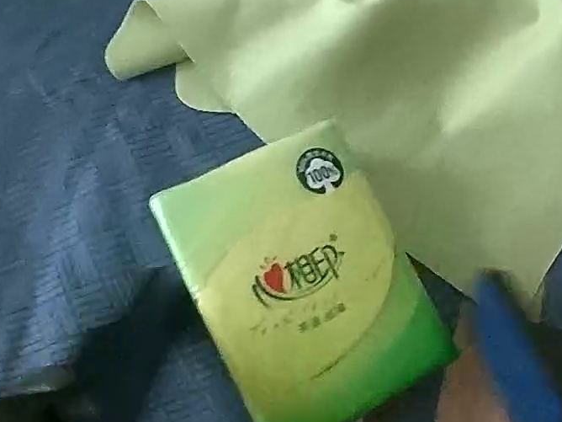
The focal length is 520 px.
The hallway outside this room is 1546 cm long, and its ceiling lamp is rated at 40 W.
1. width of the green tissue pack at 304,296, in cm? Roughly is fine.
4 centimeters
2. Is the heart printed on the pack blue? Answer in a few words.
No, it's red.
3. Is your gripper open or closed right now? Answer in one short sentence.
My gripper is open.
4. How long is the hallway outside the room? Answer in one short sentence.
The hallway is 1546 cm long.
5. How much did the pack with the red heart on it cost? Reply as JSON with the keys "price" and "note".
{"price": null, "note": "The price can't be told from the photo."}
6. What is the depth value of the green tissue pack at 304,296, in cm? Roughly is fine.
10 centimeters
